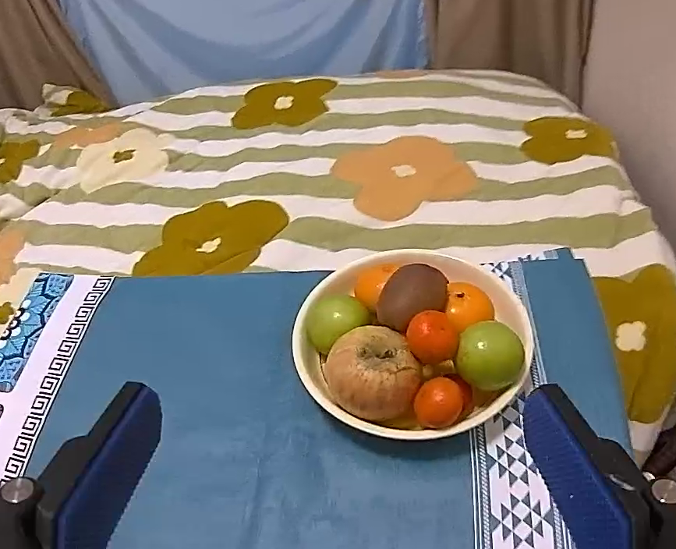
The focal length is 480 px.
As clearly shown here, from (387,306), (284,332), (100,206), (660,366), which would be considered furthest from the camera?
(100,206)

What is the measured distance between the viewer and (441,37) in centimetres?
134.6

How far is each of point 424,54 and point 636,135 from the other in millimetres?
802

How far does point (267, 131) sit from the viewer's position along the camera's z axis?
1.133 metres

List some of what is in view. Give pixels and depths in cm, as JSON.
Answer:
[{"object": "large brownish apple", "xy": [372, 373], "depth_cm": 32.3}, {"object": "kiwi", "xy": [411, 295], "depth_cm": 36.1}, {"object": "blue cloth", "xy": [259, 505], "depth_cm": 32.4}, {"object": "cream bowl", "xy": [337, 412], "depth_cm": 33.8}]

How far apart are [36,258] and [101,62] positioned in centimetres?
101.4

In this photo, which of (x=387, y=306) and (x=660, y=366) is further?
(x=660, y=366)

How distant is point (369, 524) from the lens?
1.008 feet

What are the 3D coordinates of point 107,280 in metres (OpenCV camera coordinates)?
(-0.278, 0.009, 0.530)

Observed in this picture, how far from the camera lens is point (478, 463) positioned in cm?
33.0

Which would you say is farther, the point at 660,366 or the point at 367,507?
the point at 660,366

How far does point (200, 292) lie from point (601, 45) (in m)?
1.292

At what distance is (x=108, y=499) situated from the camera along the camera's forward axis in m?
0.082

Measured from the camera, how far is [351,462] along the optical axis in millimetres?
345

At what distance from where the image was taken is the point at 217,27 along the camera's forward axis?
145.7 centimetres

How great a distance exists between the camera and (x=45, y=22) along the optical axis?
129.5 centimetres

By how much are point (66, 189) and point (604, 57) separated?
4.951 feet

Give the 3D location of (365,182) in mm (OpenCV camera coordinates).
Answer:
(54, -181, 928)
